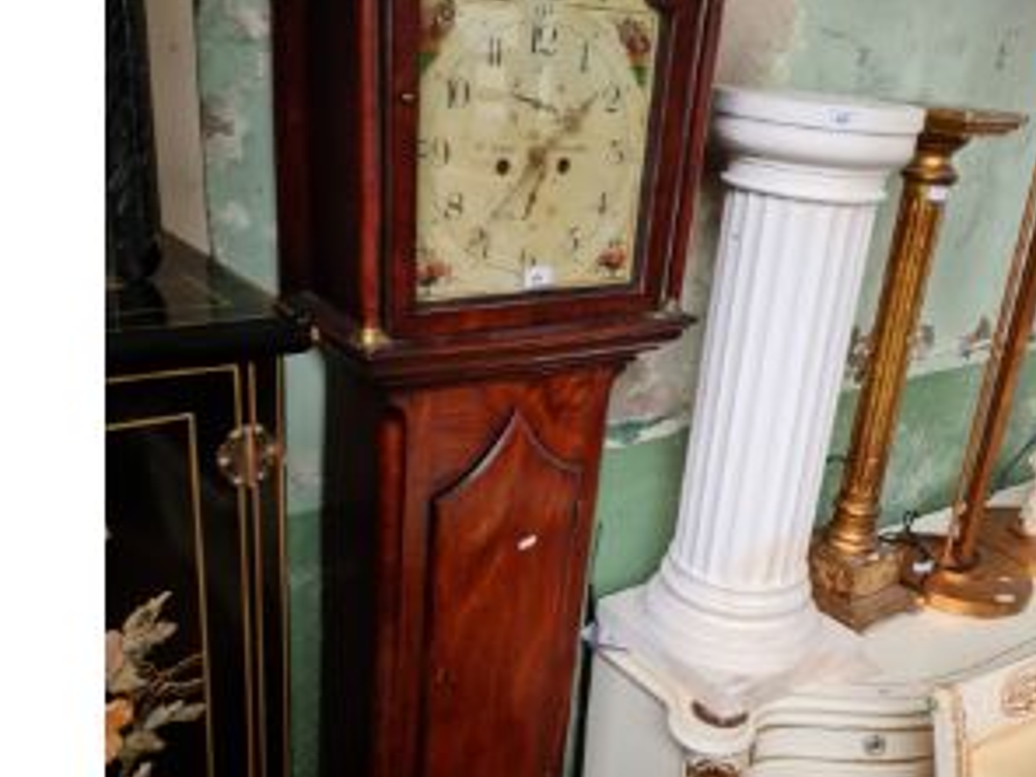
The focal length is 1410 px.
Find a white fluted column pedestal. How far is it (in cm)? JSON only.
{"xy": [764, 390], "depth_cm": 187.8}
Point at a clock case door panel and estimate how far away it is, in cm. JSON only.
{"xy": [453, 624], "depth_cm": 167.2}
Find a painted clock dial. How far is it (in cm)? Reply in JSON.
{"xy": [533, 85], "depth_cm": 144.7}
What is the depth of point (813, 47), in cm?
203.0
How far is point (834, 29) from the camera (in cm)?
204.2
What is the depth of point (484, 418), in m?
1.586
